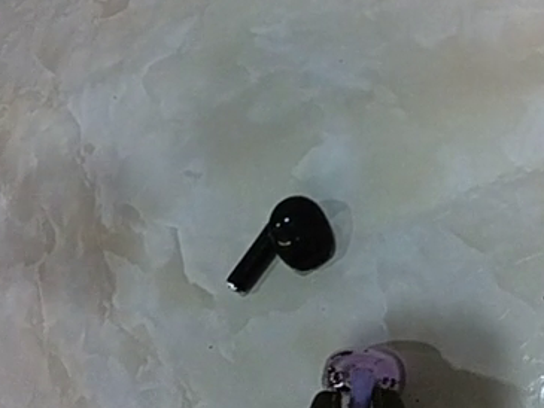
- Find the depth of the surface at (298, 292).
- 12.9 cm
- Give me the range from the camera to the surface at (257, 346).
- 12.9 cm
- Can you see whether the surface at (215, 72) or the surface at (134, 322) is farther from the camera?
- the surface at (215, 72)
- depth from camera for the surface at (362, 64)
- 14.7 cm
